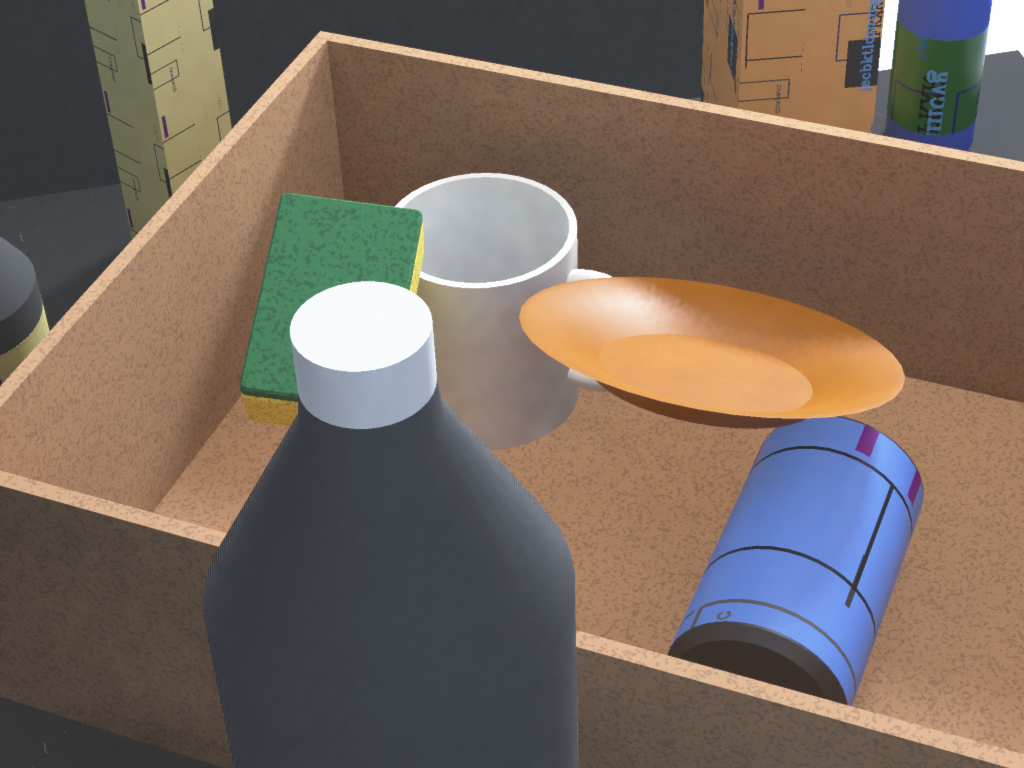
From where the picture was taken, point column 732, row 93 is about 93.1 centimeters away.
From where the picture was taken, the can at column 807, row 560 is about 69.5 centimeters away.
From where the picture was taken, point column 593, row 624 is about 76.4 centimeters away.
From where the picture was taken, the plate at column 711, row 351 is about 77.4 centimeters away.
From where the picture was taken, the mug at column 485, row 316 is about 79.3 centimeters away.
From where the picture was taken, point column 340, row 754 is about 44.2 centimeters away.
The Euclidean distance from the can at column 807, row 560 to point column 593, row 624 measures 10.4 centimeters.
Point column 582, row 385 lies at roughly 83.9 centimeters from the camera.
